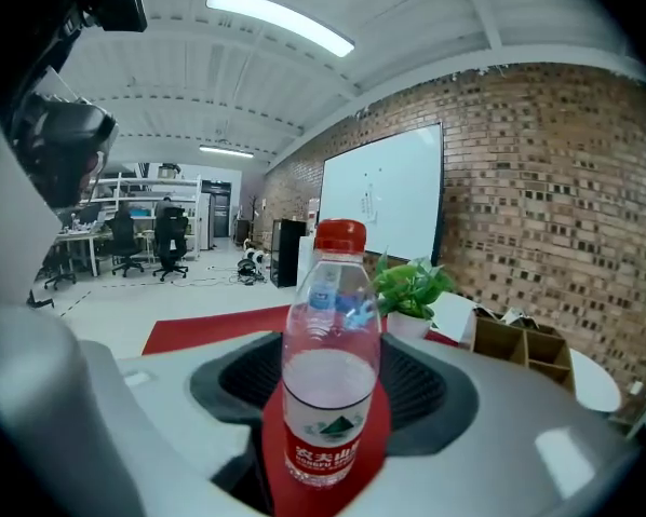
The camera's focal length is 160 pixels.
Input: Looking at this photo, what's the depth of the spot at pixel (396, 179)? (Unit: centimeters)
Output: about 97.7cm
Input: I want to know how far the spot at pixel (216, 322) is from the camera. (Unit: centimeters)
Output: about 31.3cm
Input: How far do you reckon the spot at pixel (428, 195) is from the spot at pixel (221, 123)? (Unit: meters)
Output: about 3.807m
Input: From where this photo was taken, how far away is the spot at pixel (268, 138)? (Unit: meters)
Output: about 3.066m
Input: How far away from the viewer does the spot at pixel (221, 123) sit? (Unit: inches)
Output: about 92.1in
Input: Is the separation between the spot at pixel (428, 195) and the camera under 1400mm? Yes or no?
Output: yes
